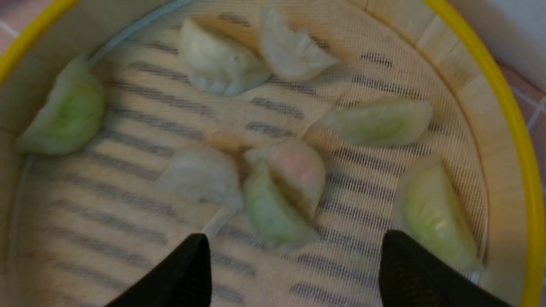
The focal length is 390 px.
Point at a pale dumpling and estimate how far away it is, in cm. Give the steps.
Location: (292, 54)
Opposite edges: (260, 23), (315, 75)
Size in pixels = √((315 − 260)² + (75 − 23)²) = 76 px
True size ≈ 3.7 cm
Depth = focal length × true size / size in pixels = 390 × 3.7 / 76 = 19.0 cm
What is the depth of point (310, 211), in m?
0.188
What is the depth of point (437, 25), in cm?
17.8
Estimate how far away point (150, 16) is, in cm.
20.9
